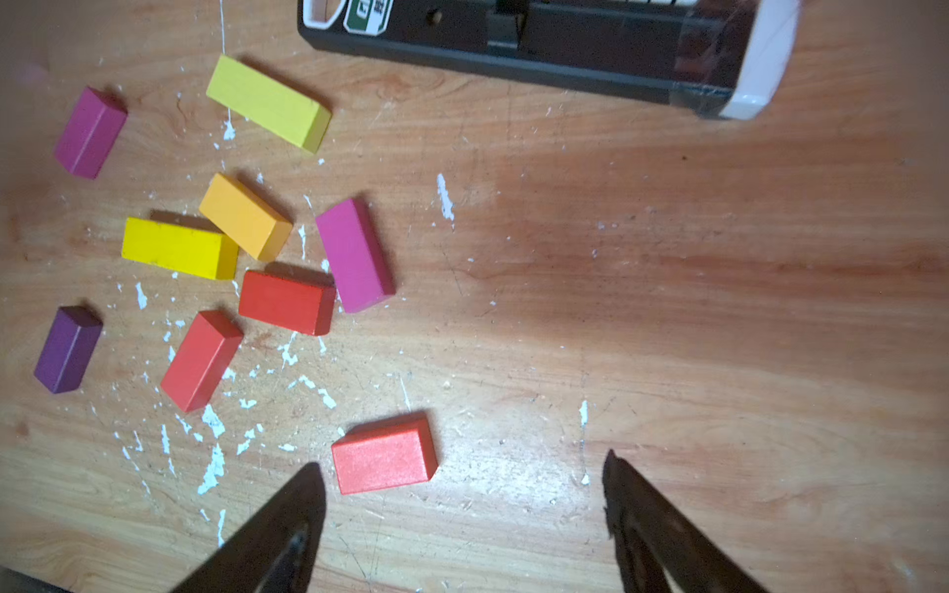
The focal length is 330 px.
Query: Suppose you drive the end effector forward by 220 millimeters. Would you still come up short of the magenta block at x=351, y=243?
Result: nope
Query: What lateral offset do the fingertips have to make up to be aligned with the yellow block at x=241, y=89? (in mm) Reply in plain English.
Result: Compared with the fingertips, the yellow block at x=241, y=89 sits off to the side by 151 millimeters to the left.
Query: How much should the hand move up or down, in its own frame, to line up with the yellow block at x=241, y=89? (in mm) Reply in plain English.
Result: For the arm to point straight at the yellow block at x=241, y=89, its up/down shift in the tool frame is 100 millimeters up.
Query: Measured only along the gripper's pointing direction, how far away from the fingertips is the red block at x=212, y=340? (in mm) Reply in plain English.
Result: The red block at x=212, y=340 lies ahead of the gripper tips, along the gripper axis, by 121 millimeters.
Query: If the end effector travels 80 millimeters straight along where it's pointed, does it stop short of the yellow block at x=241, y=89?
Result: yep
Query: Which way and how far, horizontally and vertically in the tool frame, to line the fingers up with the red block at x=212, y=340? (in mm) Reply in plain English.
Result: The in-plane displacement from the gripper axis to the red block at x=212, y=340 amounts to 171 millimeters to the left and 40 millimeters down.
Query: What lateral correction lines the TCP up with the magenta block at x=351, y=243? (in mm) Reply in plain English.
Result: To be in line with the magenta block at x=351, y=243, the fingertips should slide 71 millimeters to the left.
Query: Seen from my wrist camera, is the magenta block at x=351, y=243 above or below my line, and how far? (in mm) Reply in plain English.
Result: For the arm to point straight at the magenta block at x=351, y=243, its up/down shift in the gripper's own frame is 21 millimeters up.
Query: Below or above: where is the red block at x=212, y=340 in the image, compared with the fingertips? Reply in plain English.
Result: The red block at x=212, y=340 appears above the fingertips in the image.
